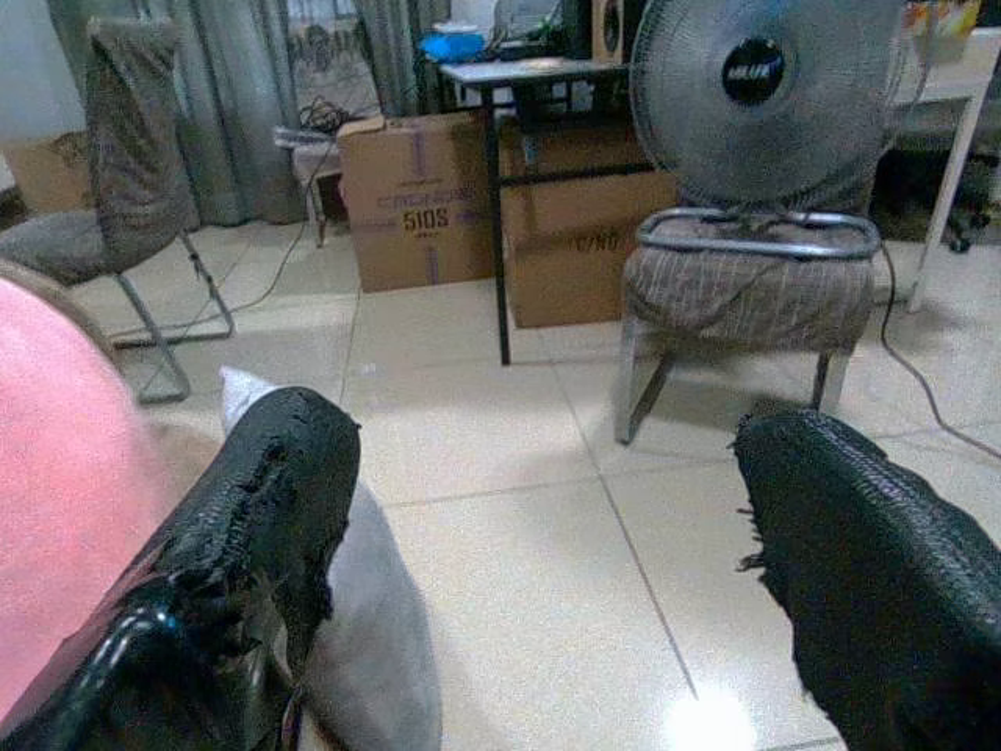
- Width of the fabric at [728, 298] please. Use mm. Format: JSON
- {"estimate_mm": 157}
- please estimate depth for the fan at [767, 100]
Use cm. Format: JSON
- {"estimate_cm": 99.6}
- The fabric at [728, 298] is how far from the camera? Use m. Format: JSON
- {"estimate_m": 1.050}
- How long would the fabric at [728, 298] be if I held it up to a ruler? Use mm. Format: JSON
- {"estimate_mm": 384}
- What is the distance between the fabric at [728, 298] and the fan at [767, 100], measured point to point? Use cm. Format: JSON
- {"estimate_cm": 31.4}
